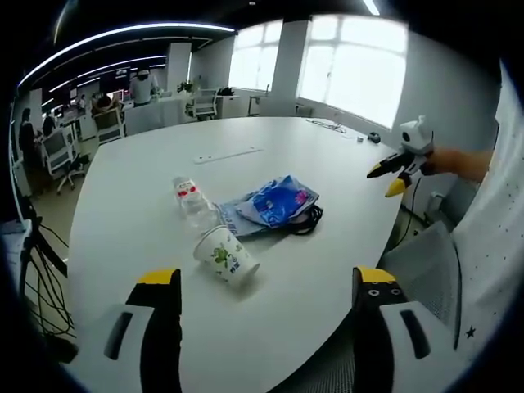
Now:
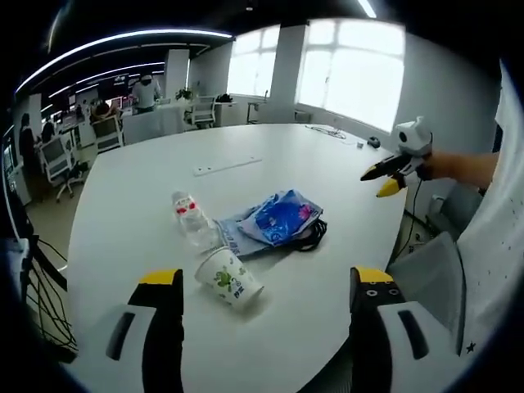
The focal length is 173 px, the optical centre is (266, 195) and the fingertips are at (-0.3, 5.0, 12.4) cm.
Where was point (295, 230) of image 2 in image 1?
[291, 213]
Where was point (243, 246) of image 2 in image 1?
[241, 227]
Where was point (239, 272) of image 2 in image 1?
[236, 248]
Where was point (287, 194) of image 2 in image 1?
[285, 180]
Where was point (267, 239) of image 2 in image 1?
[264, 221]
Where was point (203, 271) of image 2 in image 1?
[201, 249]
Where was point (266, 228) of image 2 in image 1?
[263, 210]
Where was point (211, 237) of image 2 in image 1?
[210, 218]
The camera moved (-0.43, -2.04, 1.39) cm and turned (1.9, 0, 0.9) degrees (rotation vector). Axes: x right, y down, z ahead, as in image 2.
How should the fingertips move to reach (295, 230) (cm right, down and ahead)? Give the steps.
Match in image 1: (291, 213)
Lens distortion: small
Without the rotation = (291, 213) rotated by (-1.9, 0, -0.9) degrees = (291, 218)
Shift in y = 218 − 230 = -12 px
Pixels from centre = 218 − 195 = 23 px
Depth = (focal length × move down − pixels from centre × move ahead) / shift = (173 × (-2.04) − 23 × 1.39) / (-12) = (-352.92 − 31.97) / (-12) = -384.89 / (-12) = 32.1 cm
Right of the camera ≈ 5.5 cm
Down from the camera ≈ 6.7 cm
From the fingertips = (right, down, depth) − fingertips = (5.5, 6.7, 32.1) − (-0.3, 5.0, 12.4) = (5.8, 1.7, 19.7) cm
Is that point where the fingertips would close? no
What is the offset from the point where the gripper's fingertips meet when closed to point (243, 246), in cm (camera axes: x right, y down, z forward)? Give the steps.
Match in image 1: (241, 227)
Lens distortion: small
Without the rotation = (241, 227) rotated by (-1.9, 0, -0.9) degrees = (241, 233)
Shift in y = 233 − 246 = -13 px
Pixels from centre = 233 − 195 = 38 px
Depth = (focal length × move down − pixels from centre × move ahead) / shift = (173 × (-2.04) − 38 × 1.39) / (-13) = (-352.92 − 52.82) / (-13) = -405.74 / (-13) = 31.2 cm
Right of the camera ≈ -4.3 cm
Down from the camera ≈ 9.5 cm
From the fingertips = (right, down, depth) − fingertips = (-4.3, 9.5, 31.2) − (-0.3, 5.0, 12.4) = (-4.0, 4.5, 18.8) cm
Is that point where the fingertips would close? no
